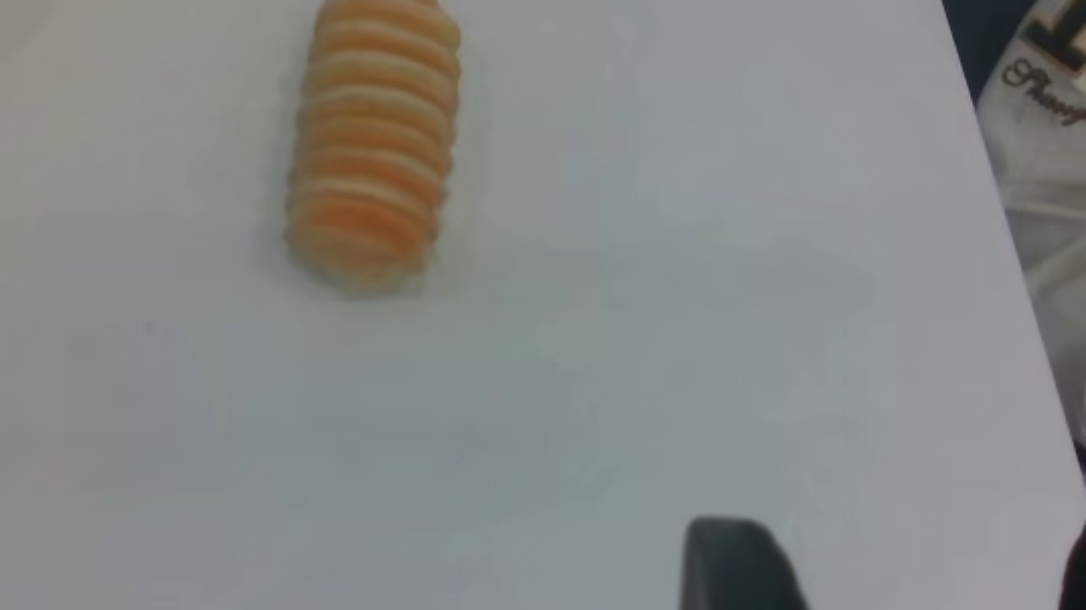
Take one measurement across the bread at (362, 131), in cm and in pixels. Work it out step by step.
Physical span ~ 6.1 cm
Edges: (300, 123), (452, 143)
Span in the image = sqrt((452 - 300)**2 + (143 - 123)**2) = 153 px
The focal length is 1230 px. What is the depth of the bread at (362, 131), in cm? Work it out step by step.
Distance from the camera = focal length * physical span / span in the image = 1230 * 6.1 / 153 = 49.0 cm
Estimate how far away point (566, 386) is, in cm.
47.4
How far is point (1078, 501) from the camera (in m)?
0.471
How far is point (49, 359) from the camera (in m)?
0.460
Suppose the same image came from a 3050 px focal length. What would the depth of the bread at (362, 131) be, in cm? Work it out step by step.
Distance from the camera = focal length * physical span / span in the image = 3050 * 6.1 / 153 = 121.6 cm
